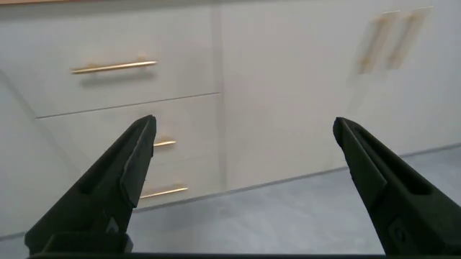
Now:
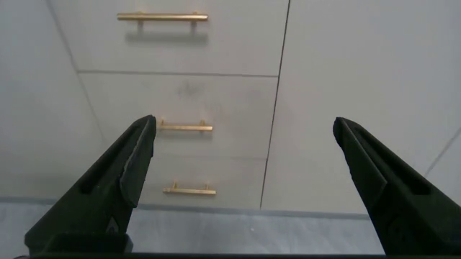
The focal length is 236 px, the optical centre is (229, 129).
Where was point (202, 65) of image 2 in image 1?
[154, 95]
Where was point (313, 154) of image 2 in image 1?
[257, 140]
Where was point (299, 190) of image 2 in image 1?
[251, 168]
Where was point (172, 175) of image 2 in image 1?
[143, 183]
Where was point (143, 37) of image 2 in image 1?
[97, 83]
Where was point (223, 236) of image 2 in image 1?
[198, 220]
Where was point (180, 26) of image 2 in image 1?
[130, 71]
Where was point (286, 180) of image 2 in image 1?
[240, 164]
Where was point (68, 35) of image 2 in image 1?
[22, 93]
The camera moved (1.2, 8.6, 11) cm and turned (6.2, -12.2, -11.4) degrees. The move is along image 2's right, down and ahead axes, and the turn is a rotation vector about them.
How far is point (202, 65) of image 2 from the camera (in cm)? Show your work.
Match in image 1: (154, 95)
Lens distortion: small
Without the rotation = (154, 95) rotated by (-6.2, 12.2, 11.4) degrees = (212, 113)
Parallax in y = 113 - 65 = 48 px
Pixels from centre = 113 - 129 = -16 px
Depth = (focal length · move down - pixels from centre · move ahead) / parallax = (236 · 8.6 - (-16) · 11) / 48 = (2029.6 - (-176)) / 48 = 2205.6 / 48 = 45.9 cm
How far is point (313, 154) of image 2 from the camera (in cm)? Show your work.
Match in image 1: (257, 140)
Lens distortion: small
Without the rotation = (257, 140) rotated by (-6.2, 12.2, 11.4) degrees = (305, 178)
Parallax in y = 178 - 154 = 24 px
Pixels from centre = 178 - 129 = 49 px
Depth = (focal length · move down - pixels from centre · move ahead) / parallax = (236 · 8.6 - 49 · 11) / 24 = (2029.6 - 539) / 24 = 1490.6 / 24 = 62.1 cm
